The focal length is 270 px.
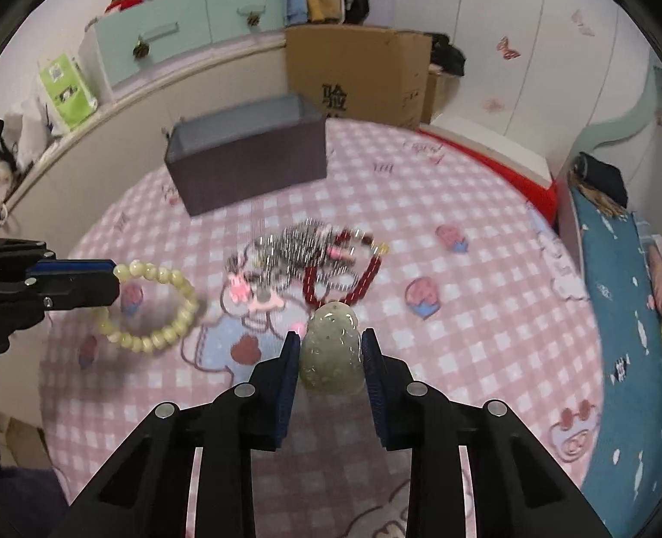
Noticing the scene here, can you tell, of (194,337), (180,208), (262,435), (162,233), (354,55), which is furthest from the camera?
(354,55)

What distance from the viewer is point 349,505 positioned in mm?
102

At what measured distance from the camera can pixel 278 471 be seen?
114mm

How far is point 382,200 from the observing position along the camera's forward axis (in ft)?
0.78

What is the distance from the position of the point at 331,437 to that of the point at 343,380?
0.05 metres

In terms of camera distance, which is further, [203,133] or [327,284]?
[203,133]

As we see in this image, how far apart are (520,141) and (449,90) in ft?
1.56

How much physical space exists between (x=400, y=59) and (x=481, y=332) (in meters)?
0.80

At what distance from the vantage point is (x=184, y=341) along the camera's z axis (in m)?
0.16

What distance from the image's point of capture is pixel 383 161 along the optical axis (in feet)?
0.91

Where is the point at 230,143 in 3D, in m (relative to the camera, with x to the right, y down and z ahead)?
(-0.082, -0.103, 0.190)

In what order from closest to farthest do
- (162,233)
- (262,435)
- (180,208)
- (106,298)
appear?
(262,435) → (106,298) → (162,233) → (180,208)

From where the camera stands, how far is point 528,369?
142 millimetres

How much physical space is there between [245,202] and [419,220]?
6.34 inches

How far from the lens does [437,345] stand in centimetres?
15.8

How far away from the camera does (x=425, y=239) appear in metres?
0.21

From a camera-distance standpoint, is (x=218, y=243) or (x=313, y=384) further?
(x=218, y=243)

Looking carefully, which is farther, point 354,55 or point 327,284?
point 354,55

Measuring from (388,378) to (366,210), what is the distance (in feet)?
0.56

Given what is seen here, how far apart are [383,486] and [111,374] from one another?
20.3cm

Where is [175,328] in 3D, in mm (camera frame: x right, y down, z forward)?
(-106, 40, 155)

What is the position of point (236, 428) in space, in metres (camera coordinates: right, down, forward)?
(-0.026, 0.043, 0.060)

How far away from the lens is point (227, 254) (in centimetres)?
20.3
